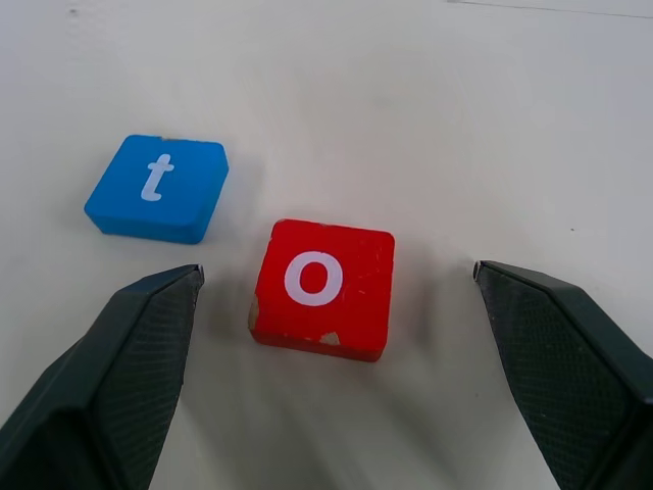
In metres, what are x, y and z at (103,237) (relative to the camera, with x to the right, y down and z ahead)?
(-0.064, -0.002, 0.118)

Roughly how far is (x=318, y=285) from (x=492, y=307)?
0.042 metres

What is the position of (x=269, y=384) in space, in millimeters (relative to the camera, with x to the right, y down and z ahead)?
(-12, 33, 95)

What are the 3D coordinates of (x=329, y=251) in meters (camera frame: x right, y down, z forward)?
(0.002, 0.002, 0.101)

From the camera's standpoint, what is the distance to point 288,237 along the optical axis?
10.3cm

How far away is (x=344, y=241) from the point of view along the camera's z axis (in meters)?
0.103

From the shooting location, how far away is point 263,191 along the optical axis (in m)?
0.125

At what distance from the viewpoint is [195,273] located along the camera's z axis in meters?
0.102

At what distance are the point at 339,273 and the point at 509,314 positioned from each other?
3.9cm

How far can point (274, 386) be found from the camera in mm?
94

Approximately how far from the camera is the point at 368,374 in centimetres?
9.5

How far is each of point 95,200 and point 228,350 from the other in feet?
0.186

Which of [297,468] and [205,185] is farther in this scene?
[205,185]

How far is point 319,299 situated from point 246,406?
3.0 centimetres

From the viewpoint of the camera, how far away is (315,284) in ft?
0.315

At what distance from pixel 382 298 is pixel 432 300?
0.018 meters

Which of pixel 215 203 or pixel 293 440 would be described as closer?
pixel 293 440

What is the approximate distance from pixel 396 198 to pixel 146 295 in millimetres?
77

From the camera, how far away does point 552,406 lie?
70 millimetres

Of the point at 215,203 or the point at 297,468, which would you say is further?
the point at 215,203

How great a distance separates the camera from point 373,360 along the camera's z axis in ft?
0.314
